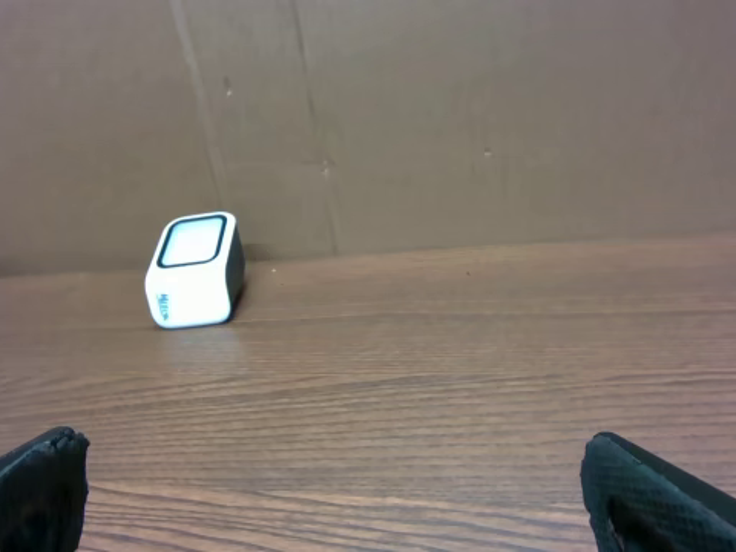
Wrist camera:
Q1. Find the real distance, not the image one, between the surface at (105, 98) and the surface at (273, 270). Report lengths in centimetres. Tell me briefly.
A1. The surface at (105, 98) and the surface at (273, 270) sit about 30.7 cm from each other.

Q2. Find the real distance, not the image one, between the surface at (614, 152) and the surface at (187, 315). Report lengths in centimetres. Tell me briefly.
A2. The surface at (614, 152) and the surface at (187, 315) sit about 49.6 cm from each other.

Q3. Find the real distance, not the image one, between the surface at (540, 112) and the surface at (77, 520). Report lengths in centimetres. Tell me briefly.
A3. The surface at (540, 112) and the surface at (77, 520) sit about 56.1 cm from each other.

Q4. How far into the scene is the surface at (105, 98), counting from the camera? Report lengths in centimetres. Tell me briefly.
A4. In camera coordinates, the surface at (105, 98) has a depth of 61.6 cm.

